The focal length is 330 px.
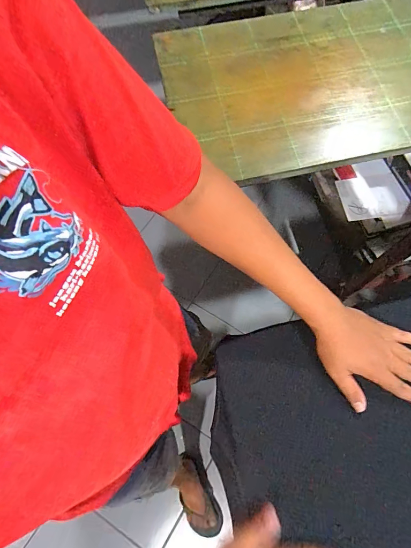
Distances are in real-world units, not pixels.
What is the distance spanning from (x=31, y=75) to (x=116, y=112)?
59 millimetres

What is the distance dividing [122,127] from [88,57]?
0.152ft

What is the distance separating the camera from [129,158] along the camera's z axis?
272mm

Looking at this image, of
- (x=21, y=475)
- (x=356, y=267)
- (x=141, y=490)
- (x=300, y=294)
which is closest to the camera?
(x=21, y=475)

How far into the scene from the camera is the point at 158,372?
1.168ft

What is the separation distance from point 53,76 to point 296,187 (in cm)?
127.5

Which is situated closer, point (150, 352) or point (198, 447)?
point (150, 352)

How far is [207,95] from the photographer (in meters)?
0.633

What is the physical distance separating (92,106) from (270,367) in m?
0.370

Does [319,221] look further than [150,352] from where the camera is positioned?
Yes

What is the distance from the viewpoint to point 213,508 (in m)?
1.125

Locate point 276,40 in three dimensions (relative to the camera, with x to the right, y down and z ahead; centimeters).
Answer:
(15.3, -48.3, 66.3)

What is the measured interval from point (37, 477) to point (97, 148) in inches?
9.70

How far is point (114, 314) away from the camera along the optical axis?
29.0 cm

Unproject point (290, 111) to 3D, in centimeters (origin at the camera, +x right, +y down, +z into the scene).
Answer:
(16.4, -30.3, 59.5)

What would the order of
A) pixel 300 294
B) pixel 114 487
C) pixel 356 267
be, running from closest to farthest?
1. pixel 300 294
2. pixel 114 487
3. pixel 356 267

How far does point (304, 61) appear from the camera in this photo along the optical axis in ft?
2.072

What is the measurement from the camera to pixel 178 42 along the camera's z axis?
678 millimetres

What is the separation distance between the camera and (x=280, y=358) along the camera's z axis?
17.98 inches

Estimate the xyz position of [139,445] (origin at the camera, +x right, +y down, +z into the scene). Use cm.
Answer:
(-6.5, 17.9, 35.4)

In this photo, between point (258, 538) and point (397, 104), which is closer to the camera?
point (258, 538)

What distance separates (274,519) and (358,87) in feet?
2.303

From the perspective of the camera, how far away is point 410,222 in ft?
3.366
